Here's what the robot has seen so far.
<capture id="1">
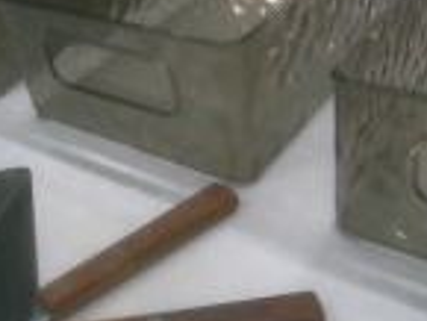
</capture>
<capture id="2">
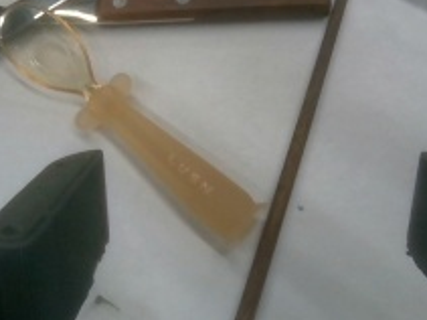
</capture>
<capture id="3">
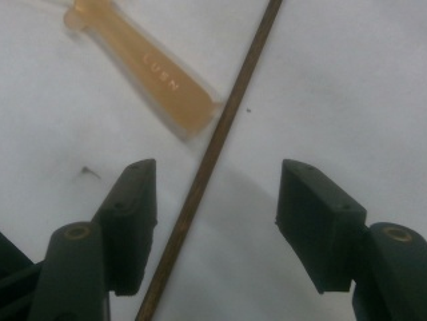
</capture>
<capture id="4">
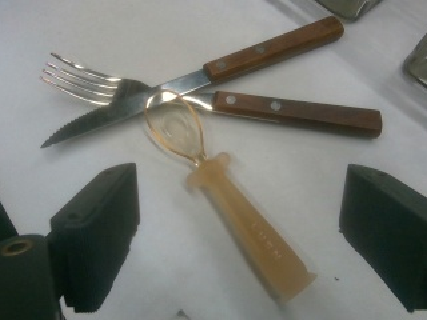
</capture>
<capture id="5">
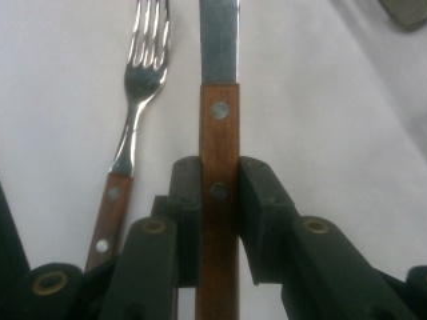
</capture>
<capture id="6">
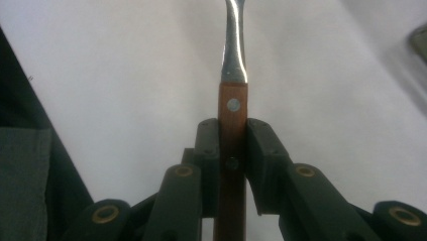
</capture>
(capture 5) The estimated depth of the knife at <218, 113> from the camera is 0.085 metres.
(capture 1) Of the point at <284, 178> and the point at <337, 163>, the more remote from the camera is the point at <284, 178>.
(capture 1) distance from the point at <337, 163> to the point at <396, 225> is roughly 0.033 metres
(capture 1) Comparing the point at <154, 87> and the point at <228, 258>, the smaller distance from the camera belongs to the point at <228, 258>.
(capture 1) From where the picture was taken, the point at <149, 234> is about 0.271 metres away.
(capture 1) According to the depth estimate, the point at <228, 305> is 0.238 metres from the camera.
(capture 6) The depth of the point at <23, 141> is 0.199 metres.
